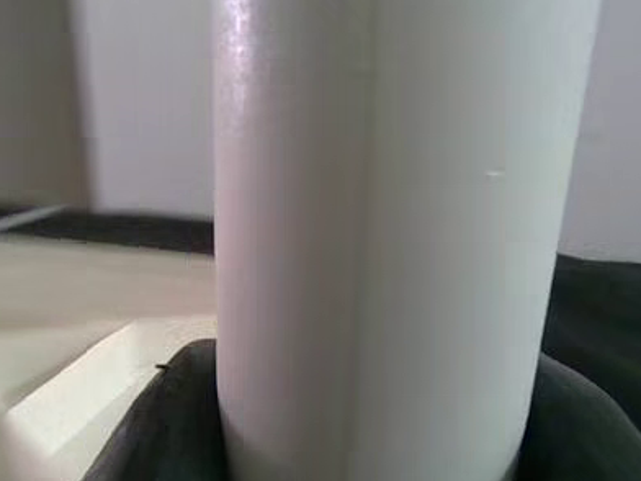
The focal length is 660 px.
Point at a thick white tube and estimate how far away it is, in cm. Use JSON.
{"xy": [403, 67], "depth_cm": 5.4}
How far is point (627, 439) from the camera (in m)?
0.064
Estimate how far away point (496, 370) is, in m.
0.062
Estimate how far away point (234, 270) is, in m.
0.066
